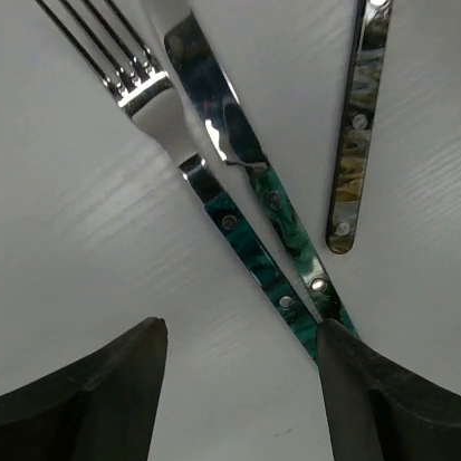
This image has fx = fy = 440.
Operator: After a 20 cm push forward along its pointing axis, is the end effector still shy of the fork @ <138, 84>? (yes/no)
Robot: No
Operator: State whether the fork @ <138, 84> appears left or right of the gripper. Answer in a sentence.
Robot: It's left for the fork @ <138, 84>.
